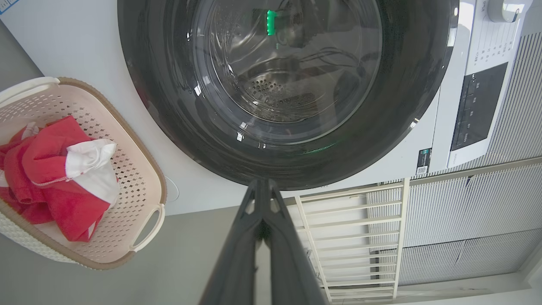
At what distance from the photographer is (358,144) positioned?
0.388m

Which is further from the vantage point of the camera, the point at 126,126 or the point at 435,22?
the point at 126,126

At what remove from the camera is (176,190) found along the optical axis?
0.498 m

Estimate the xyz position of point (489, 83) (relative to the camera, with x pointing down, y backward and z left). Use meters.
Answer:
(-0.106, -0.309, -0.336)

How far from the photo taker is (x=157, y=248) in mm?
587

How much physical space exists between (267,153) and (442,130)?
31.6 cm

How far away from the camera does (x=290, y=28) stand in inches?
13.46

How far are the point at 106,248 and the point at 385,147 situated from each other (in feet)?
1.854

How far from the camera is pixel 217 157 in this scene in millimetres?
413

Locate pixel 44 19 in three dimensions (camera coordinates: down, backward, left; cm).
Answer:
(-26.1, -37.7, 44.1)

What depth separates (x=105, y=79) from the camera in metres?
0.405

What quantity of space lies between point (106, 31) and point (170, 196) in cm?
36.1

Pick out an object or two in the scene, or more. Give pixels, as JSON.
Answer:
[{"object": "white railing", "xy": [351, 239]}]

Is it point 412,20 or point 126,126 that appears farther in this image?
point 126,126

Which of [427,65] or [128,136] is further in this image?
[128,136]

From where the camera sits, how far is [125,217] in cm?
46.2

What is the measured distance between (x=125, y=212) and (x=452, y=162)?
688 mm

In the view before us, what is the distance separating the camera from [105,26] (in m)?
0.363
